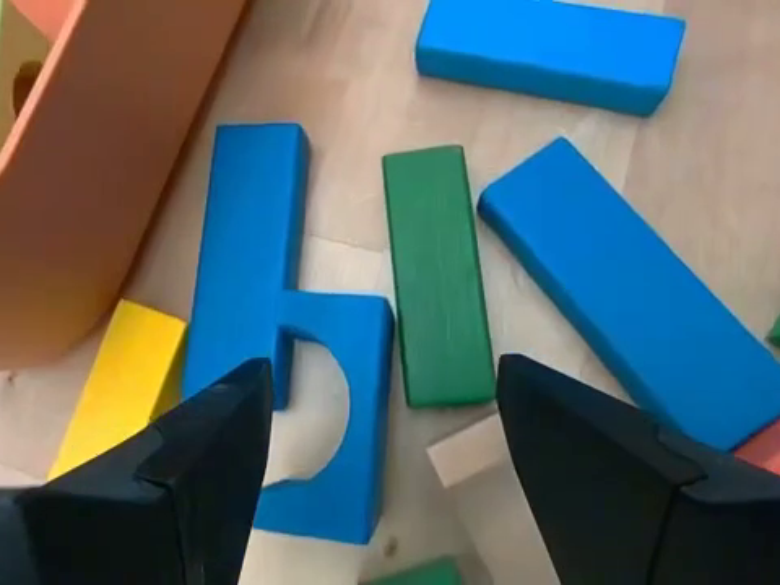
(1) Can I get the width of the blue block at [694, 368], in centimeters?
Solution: 3.2
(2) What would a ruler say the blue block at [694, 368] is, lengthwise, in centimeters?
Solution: 8.8
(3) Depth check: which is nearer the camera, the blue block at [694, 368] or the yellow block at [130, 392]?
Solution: blue block
